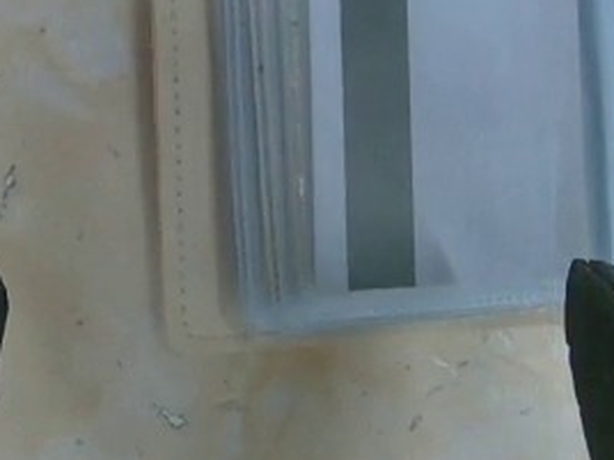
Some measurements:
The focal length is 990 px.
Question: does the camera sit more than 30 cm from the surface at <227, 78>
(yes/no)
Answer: no

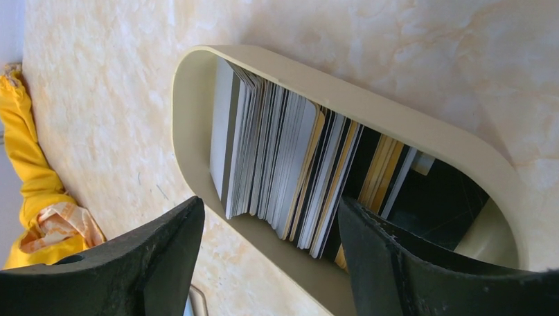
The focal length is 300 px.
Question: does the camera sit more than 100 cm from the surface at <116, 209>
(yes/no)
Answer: no

